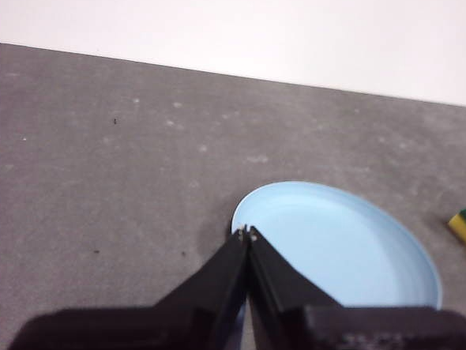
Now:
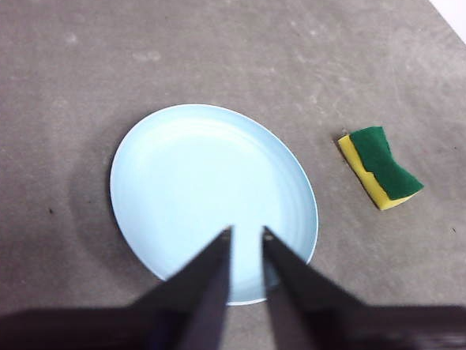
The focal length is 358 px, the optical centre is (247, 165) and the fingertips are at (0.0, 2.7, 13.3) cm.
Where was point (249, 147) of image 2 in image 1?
[352, 220]
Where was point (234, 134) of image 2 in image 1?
[336, 209]
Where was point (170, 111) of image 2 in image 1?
[278, 186]
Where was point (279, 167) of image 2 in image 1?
[385, 237]
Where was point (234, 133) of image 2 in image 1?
[336, 208]
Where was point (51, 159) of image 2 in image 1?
[185, 219]
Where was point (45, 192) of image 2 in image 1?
[180, 240]
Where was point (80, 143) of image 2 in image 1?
[208, 210]
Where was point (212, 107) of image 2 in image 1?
[312, 185]
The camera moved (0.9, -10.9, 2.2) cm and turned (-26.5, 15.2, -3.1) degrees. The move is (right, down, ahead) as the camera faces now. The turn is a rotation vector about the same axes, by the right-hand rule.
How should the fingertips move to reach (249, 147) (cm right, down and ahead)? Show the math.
In image 1: (352, 220)
Lens distortion: small
Without the rotation = (352, 220) rotated by (26.5, -15.2, 3.1) degrees = (256, 54)
Parallax in y = 54 − 147 = -93 px
Pixels from centre = 54 − 165 = -111 px
Depth = (focal length × move down − pixels from centre × move ahead) / parallax = (358 × (-10.9) − (-111) × 2.2) / (-93) = (-3902.2 − (-244.2)) / (-93) = -3658 / (-93) = 39.3 cm
Right of the camera = (x − centre x) × depth / focal length = (249 − 247) × 39.3 / 358 = 0.2 cm
Down from the camera = (y − centre y) × depth / focal length = (147 − 165) × 39.3 / 358 = -2.0 cm
Offset = (right, down, depth) − fingertips = (0.2, -2.0, 39.3) − (0.0, 2.7, 13.3) = (0.2, -4.7, 26.0) cm
Is that point where the fingertips would close? no
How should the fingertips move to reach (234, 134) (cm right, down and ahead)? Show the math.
In image 1: (336, 209)
Lens distortion: small
Without the rotation = (336, 209) rotated by (26.5, -15.2, 3.1) degrees = (242, 41)
Parallax in y = 41 − 134 = -93 px
Pixels from centre = 41 − 165 = -124 px
Depth = (focal length × move down − pixels from centre × move ahead) / parallax = (358 × (-10.9) − (-124) × 2.2) / (-93) = (-3902.2 − (-272.8)) / (-93) = -3629.4 / (-93) = 39.0 cm
Right of the camera = (x − centre x) × depth / focal length = (234 − 247) × 39.0 / 358 = -1.4 cm
Down from the camera = (y − centre y) × depth / focal length = (134 − 165) × 39.0 / 358 = -3.4 cm
Offset = (right, down, depth) − fingertips = (-1.4, -3.4, 39.0) − (0.0, 2.7, 13.3) = (-1.4, -6.1, 25.7) cm
Is that point where the fingertips would close? no
